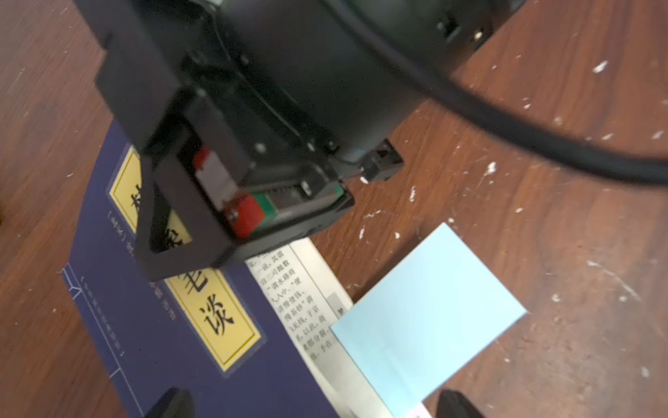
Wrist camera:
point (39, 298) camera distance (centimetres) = 21.7
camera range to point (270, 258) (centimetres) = 19.8
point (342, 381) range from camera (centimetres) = 18.1
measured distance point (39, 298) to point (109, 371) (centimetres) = 7.3
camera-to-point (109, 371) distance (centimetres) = 19.7
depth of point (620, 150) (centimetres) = 18.6
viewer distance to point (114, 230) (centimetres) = 15.8
